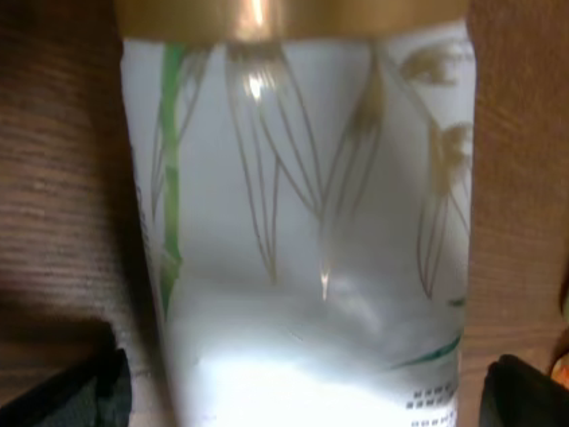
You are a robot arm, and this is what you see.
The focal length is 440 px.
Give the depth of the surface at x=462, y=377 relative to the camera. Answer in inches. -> 7.7 in
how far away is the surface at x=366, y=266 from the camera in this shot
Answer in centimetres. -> 7.2 cm
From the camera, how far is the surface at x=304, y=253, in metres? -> 0.070 m
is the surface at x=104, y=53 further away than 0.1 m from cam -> No
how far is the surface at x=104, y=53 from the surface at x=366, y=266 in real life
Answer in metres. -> 0.057 m
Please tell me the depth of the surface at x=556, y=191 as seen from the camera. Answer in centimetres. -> 17.9 cm
